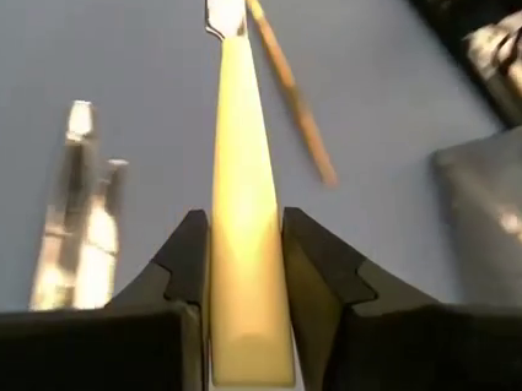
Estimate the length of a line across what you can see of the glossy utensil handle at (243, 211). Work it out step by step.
Actual size: about 1.7 cm
Edge pixels: (212, 213), (276, 210)
Size in pixels = sqrt((276 - 212)^2 + (213 - 210)^2) = 64 px
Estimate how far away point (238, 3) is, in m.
0.16
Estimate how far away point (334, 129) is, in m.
0.34
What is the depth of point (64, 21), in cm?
22.5
